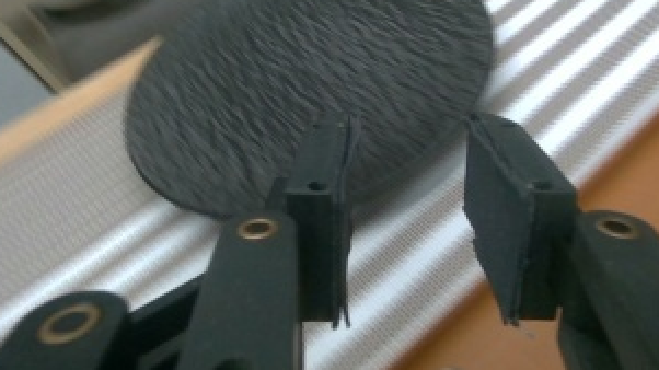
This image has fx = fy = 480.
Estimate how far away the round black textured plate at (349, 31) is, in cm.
26.3
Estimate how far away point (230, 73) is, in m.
0.286
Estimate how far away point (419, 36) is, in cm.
27.1
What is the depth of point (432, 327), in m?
0.166
